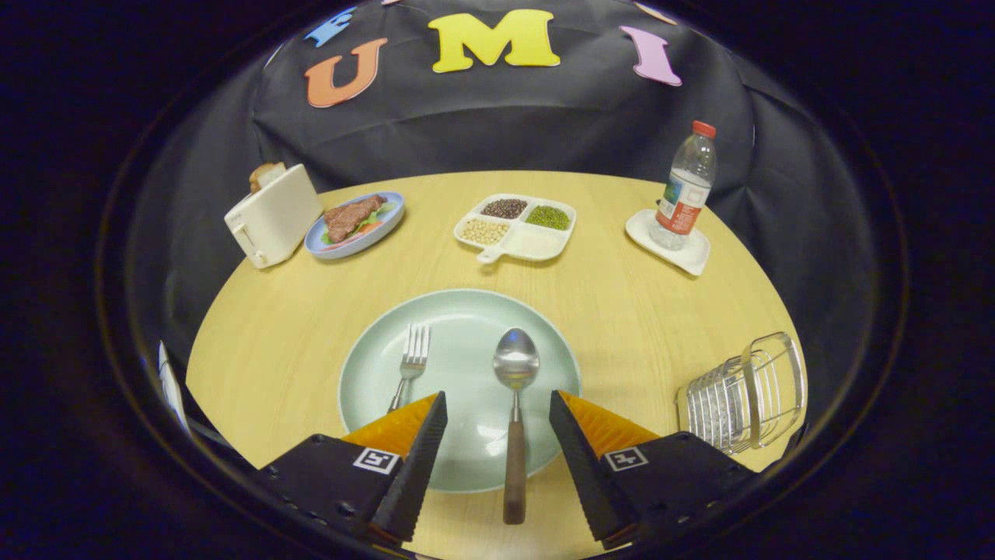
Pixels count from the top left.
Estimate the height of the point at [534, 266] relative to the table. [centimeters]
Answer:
Its height is 0.0 cm.
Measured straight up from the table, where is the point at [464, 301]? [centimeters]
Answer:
Its height is 2.1 cm.
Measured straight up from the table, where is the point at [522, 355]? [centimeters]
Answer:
Its height is 1.7 cm.
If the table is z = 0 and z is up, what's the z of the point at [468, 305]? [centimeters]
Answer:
It's 1.8 cm up.
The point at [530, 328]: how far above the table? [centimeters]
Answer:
It's 1.8 cm up.
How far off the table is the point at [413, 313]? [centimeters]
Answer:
Its height is 1.9 cm.
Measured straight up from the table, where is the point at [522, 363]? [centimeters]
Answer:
Its height is 1.6 cm.
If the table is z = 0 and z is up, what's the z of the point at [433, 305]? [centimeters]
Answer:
It's 2.0 cm up.
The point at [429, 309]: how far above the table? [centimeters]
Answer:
Its height is 1.7 cm.
